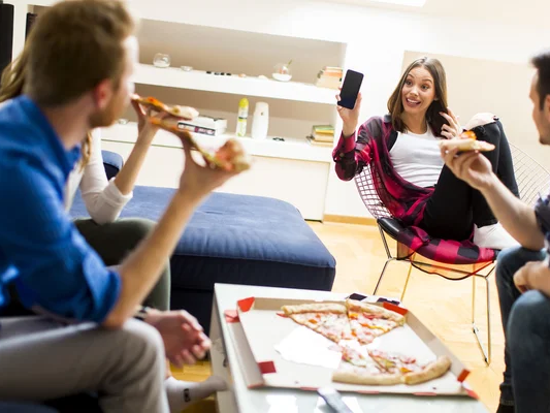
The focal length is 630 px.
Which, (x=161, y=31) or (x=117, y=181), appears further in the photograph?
(x=161, y=31)

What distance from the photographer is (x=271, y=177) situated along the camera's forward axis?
4.26 metres

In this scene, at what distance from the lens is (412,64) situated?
2719 mm

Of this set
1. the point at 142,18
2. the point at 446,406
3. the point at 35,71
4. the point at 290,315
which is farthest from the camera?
the point at 142,18

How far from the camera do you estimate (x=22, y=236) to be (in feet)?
3.09

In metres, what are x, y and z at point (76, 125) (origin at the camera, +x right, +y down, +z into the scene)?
(-0.33, -0.13, 1.06)

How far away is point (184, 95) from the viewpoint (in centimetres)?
459

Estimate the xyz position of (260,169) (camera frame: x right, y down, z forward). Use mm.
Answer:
(-96, -245, 4240)

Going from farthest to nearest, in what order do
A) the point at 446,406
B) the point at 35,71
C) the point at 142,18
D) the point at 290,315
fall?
the point at 142,18
the point at 290,315
the point at 446,406
the point at 35,71

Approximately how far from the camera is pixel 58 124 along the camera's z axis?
104 cm

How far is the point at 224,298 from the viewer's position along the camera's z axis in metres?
1.72

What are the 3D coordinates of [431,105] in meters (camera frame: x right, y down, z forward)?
(0.69, -0.44, 2.78)

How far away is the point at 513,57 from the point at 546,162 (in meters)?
0.95

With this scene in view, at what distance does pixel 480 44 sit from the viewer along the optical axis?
4185 millimetres

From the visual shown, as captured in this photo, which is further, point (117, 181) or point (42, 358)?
point (117, 181)

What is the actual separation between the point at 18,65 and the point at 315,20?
294 centimetres

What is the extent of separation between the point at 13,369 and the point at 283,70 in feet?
11.4

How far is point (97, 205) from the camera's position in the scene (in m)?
1.68

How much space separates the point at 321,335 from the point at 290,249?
58 centimetres

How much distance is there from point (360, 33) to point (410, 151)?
5.53 feet

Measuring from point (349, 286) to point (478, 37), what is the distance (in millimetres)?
2120

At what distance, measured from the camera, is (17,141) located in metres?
0.97

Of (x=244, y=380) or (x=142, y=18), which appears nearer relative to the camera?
(x=244, y=380)
